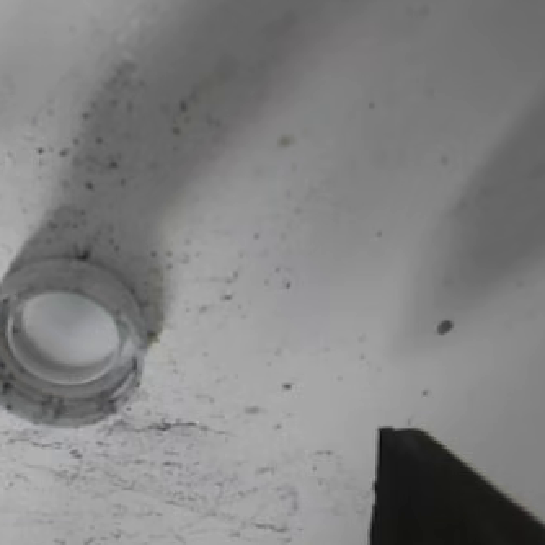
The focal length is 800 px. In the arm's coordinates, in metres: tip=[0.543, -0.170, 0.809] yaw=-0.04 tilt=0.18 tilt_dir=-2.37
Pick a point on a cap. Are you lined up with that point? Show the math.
Cap: at (62, 343)
Where the gripper would land: (187, 372)
Gap right in the image ≈ -0.023 m
Gap up in the image ≈ 0.005 m
Image right, in the arm's axes = (cos(yaw), sin(yaw)) = (cos(-0.04), sin(-0.04)) = (0.999, -0.040)
Image up, in the arm's axes = (-sin(yaw), cos(yaw)) = (0.040, 0.999)
Move = gap right × image right + gap up × image up = -0.023 × (0.999, -0.040) + 0.005 × (0.040, 0.999) = (-0.023, 0.006) m
Target = tip + move = (0.543, -0.170) + (-0.023, 0.006) = (0.520, -0.164) m
Distance to move = √((-0.023)² + 0.006²) = 0.024 m
Lined up (within 0.02 m)? 0.024 ≥ 0.02, so no
